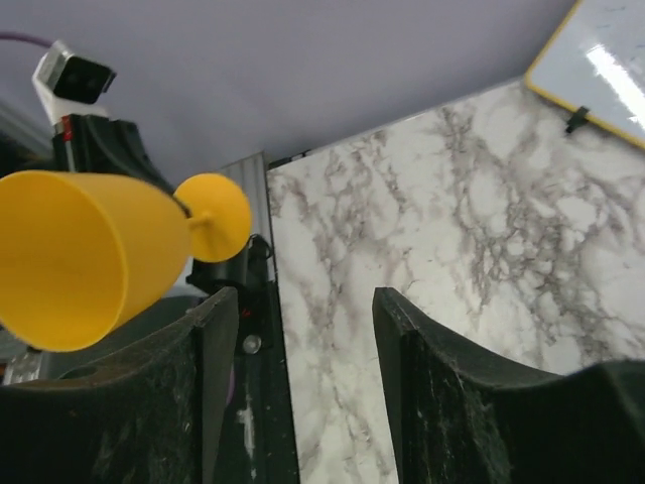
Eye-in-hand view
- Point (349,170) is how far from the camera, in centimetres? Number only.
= 70.4
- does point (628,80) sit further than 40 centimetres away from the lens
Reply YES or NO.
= YES.
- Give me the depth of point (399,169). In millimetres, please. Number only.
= 669
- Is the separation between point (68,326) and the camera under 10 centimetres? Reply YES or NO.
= NO.
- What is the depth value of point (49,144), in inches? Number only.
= 25.8
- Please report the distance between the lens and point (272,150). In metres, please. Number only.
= 0.782
